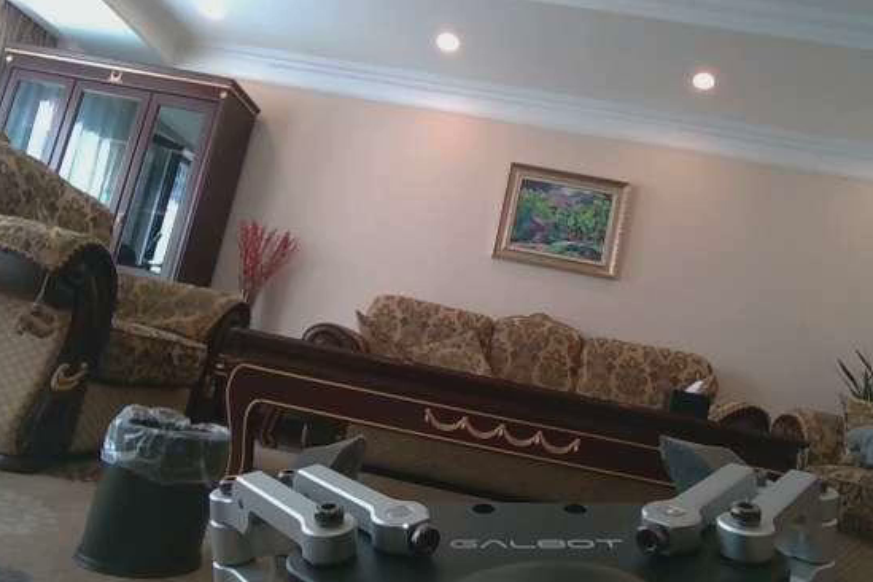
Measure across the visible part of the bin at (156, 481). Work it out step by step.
Real size ≈ 36.1 cm
Opposite edges: (132, 577), (174, 410)
Size in the image = √((174 - 132)² + (577 - 410)²) = 172 px
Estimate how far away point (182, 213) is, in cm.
377.7
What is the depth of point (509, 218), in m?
4.09
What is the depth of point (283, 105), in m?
4.32
